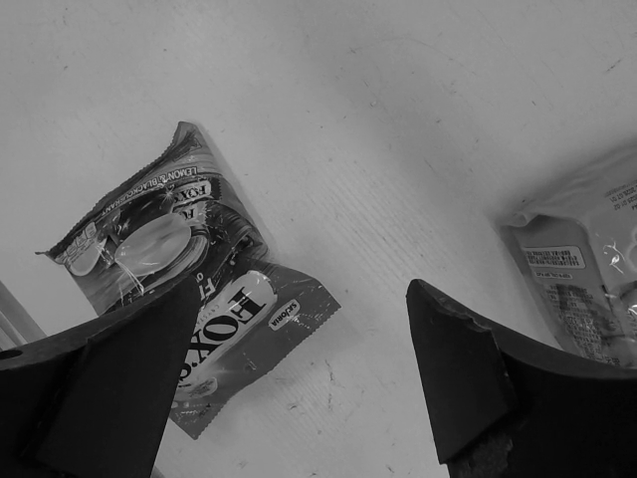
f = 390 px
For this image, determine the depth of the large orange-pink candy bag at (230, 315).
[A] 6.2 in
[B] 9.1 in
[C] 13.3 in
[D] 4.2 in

B

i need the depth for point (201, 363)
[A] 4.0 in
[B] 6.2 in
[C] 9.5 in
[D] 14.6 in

C

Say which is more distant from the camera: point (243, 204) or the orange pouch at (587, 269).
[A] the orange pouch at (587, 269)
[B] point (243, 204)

B

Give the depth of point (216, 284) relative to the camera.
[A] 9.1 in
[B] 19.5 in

A

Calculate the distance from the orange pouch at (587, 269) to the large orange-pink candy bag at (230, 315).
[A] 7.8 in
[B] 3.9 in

A

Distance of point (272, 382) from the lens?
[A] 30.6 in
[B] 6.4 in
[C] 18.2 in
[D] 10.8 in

D

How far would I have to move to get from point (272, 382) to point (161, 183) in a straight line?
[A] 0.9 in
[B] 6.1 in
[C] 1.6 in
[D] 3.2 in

B

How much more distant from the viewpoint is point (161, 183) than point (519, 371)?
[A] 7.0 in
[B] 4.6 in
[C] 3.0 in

A

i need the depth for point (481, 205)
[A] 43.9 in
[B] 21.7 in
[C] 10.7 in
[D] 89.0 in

C

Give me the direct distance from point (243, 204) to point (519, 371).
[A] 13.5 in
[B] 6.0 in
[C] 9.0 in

C

